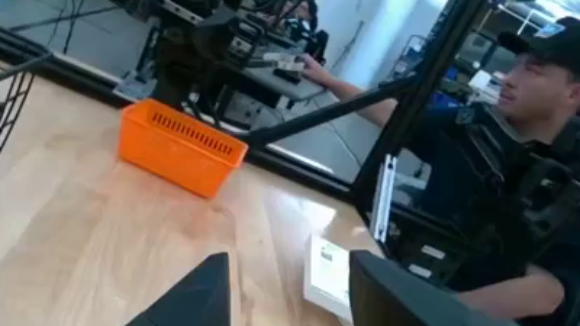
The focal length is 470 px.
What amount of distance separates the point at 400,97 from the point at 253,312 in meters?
0.515

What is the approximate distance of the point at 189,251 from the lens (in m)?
0.443

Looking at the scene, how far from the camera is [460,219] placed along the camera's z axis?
91.9 centimetres

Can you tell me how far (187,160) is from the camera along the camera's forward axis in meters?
0.545

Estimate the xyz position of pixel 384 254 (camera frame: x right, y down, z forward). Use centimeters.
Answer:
(13.7, 13.4, 69.9)

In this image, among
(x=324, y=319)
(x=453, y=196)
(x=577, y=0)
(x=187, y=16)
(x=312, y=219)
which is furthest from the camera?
(x=577, y=0)

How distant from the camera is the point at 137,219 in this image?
0.450m

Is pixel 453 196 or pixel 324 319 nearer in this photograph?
pixel 324 319

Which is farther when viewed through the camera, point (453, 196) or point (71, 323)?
point (453, 196)

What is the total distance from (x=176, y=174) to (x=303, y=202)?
0.236 m

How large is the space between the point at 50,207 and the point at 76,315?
13.4cm

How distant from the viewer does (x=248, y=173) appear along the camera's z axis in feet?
2.385

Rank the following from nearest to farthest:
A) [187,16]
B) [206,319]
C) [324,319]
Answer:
[206,319] < [324,319] < [187,16]

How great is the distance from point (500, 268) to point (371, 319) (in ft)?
2.886

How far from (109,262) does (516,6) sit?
4.626m

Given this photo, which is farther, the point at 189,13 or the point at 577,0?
the point at 577,0

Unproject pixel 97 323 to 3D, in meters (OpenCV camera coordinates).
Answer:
(-0.131, 0.110, 0.304)

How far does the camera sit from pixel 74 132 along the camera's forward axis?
563mm

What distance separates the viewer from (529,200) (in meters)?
0.825

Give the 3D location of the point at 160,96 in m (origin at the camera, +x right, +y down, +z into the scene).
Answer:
(-0.204, -0.104, 0.724)

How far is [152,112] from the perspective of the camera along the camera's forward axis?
0.607m

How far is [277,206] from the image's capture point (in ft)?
2.168

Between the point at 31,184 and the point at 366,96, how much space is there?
563mm
